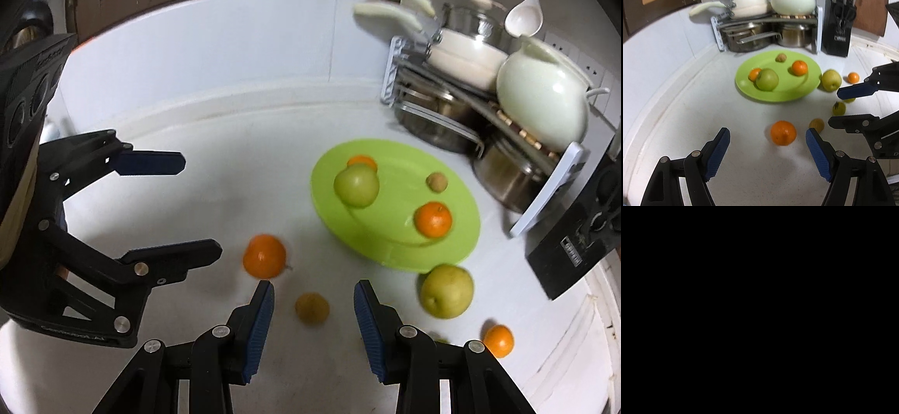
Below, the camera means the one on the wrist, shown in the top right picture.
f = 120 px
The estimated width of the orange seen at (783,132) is 1.6 inches.
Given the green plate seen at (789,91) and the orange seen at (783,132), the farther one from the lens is the green plate.
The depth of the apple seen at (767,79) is 9.9 inches.
